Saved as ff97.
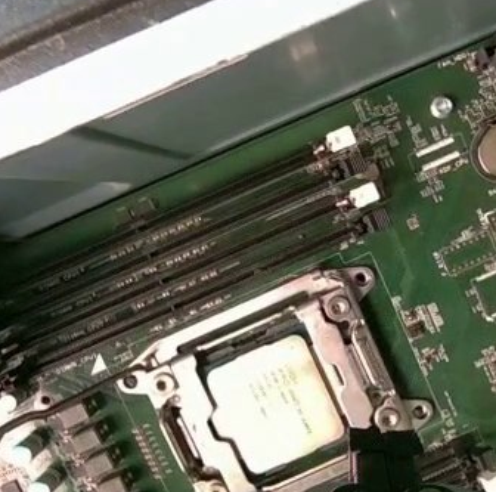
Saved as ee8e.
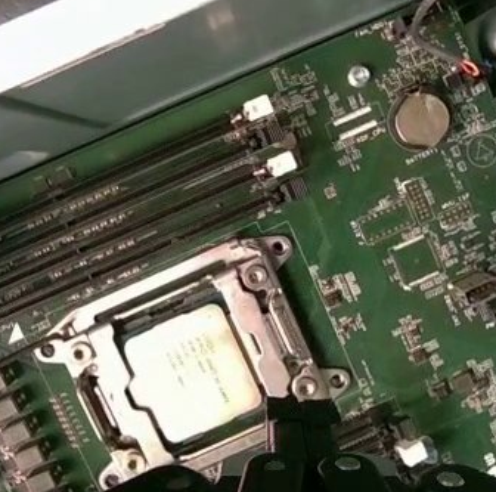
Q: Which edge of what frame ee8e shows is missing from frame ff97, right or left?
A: Right
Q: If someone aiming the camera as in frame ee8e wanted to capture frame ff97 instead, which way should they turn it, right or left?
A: Left
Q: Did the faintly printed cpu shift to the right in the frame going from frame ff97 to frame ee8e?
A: No
